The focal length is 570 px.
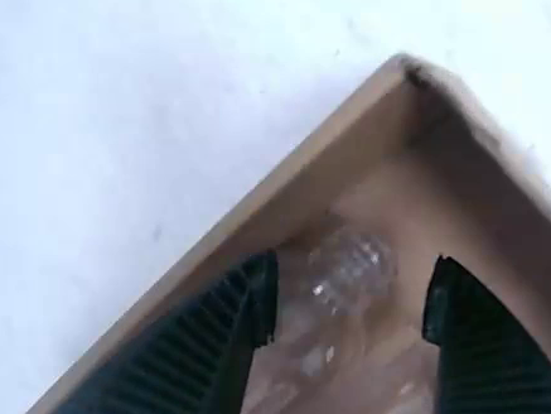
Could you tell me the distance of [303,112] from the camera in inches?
7.26

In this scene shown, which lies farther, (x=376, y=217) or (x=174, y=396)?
(x=376, y=217)

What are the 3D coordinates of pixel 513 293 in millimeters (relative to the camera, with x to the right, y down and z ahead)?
(69, 25, 160)

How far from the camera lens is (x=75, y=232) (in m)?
0.233

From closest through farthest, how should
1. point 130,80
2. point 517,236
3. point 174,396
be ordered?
point 174,396 → point 517,236 → point 130,80

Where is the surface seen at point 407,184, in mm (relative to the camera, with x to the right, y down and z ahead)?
(40, -7, 171)

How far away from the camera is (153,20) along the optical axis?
20.9cm

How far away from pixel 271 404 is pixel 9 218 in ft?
0.445

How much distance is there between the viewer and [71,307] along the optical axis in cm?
23.6

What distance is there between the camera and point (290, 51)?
0.185 meters

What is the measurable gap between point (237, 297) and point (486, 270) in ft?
0.263

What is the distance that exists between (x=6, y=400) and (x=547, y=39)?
25.5 centimetres

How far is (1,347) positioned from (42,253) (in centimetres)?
5.0

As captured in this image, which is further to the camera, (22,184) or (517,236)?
(22,184)

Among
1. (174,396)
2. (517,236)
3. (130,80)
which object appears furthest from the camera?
(130,80)

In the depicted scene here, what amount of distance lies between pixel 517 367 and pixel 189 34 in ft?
0.515

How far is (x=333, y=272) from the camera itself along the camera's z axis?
0.592ft

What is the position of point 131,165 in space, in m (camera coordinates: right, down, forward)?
(-0.055, -0.016, 0.221)

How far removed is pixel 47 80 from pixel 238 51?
8.5 cm

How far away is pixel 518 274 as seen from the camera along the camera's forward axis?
0.159 metres

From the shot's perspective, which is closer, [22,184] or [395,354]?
[395,354]

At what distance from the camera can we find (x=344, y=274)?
179 millimetres

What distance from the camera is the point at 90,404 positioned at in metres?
0.090
